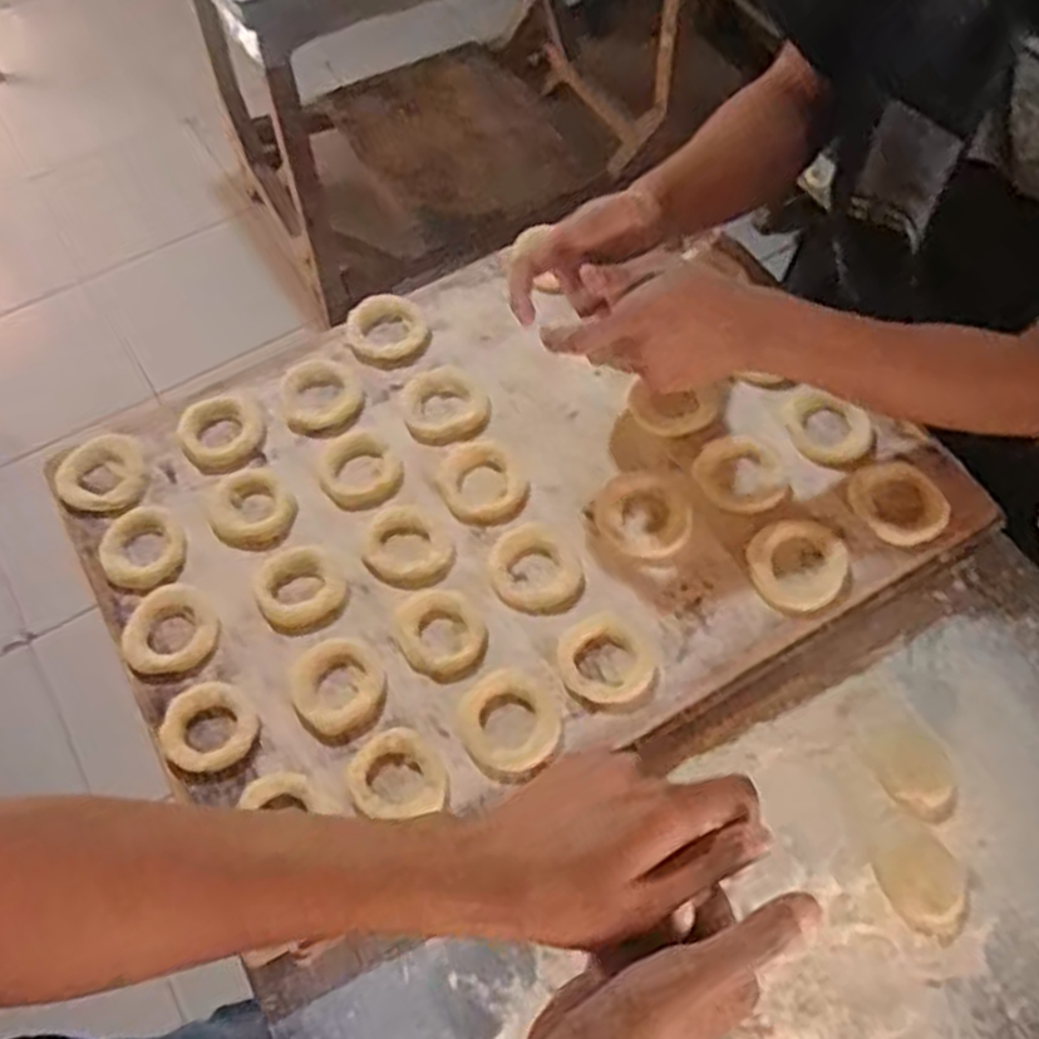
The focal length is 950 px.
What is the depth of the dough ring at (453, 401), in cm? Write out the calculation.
Opposite edges: (400, 406), (491, 406)
True span ≈ 7.3 cm
Apparent span = 491 - 400 = 91 px
Distance = focal length · true span / apparent span = 950 · 7.3 / 91 = 76.2 cm
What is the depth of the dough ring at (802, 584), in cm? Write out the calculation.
Opposite edges: (747, 567), (850, 567)
True span ≈ 7.5 cm
Apparent span = 850 - 747 = 103 px
Distance = focal length · true span / apparent span = 950 · 7.5 / 103 = 69.2 cm
